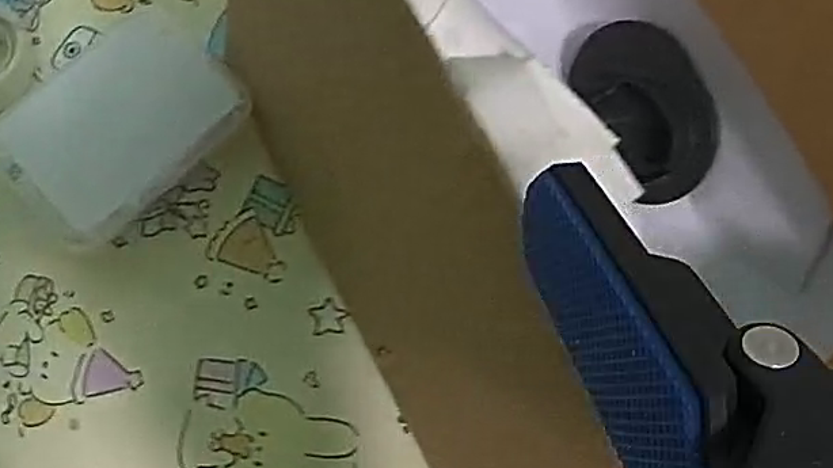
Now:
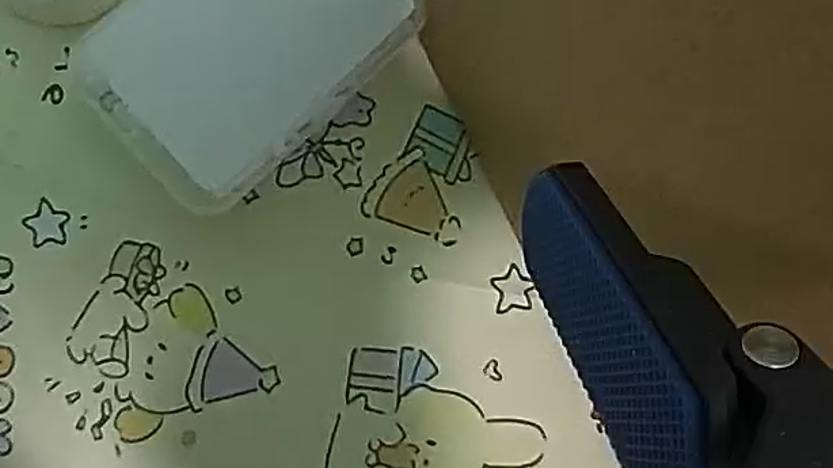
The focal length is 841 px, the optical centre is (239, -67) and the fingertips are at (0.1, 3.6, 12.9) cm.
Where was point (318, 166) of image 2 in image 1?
[173, 220]
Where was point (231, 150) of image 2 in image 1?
[105, 207]
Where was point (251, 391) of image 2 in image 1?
[121, 389]
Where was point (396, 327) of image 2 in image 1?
[234, 343]
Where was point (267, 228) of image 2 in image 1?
[133, 266]
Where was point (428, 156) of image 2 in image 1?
[260, 214]
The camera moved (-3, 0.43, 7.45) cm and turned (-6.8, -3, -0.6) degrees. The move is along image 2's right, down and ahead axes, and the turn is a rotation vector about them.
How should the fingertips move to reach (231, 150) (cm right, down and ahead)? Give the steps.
Match in image 1: (105, 207)
Lens distortion: too large to triangulate
Depth by eye: about 20.4 cm
Right of the camera = (x - centre x) * depth / focal length = (231 - 239) * 20.4 / 841 = -0.2 cm
Down from the camera = (y - centre y) * depth / focal length = (150 - (-67)) * 20.4 / 841 = 5.3 cm
From the fingertips = (right, down, depth) - fingertips = (-0.2, 5.3, 20.4) - (0.1, 3.6, 12.9) = (-0.3, 1.7, 7.5) cm
Between the fingers? no
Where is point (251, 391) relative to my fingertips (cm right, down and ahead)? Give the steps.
Match in image 1: (121, 389)
Lens distortion: too large to triangulate
Depth by eye: about 19.0 cm
Right of the camera: about 0.3 cm
Down from the camera: about 11.6 cm
From the fingertips = (right, down, depth) - fingertips = (0.3, 11.6, 19.0) - (0.1, 3.6, 12.9) = (0.2, 8.0, 6.1) cm
Between the fingers? no
